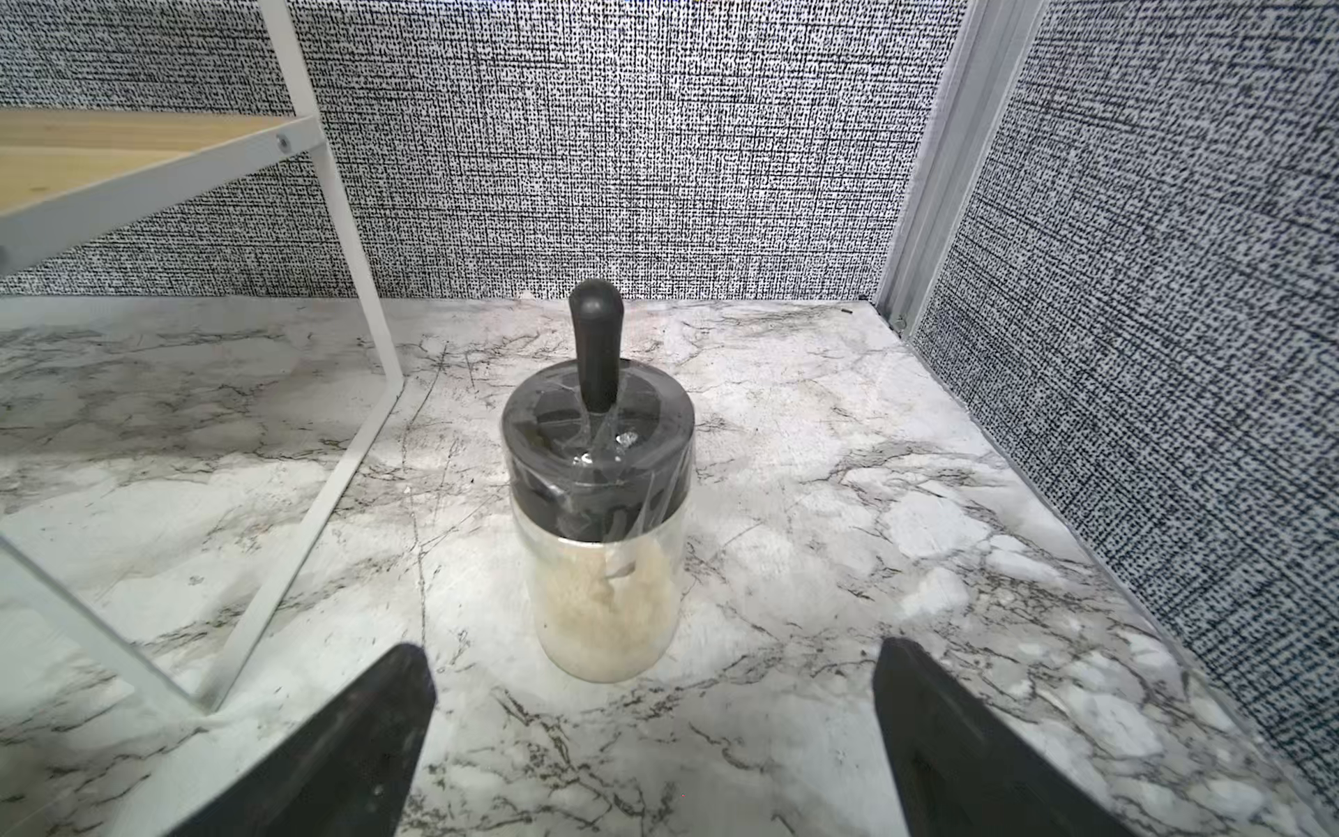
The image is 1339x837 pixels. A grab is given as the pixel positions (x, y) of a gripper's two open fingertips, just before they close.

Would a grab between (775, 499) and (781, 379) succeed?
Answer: No

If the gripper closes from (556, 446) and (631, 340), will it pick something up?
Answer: Yes

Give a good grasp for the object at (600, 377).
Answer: [[511, 386], [686, 375]]

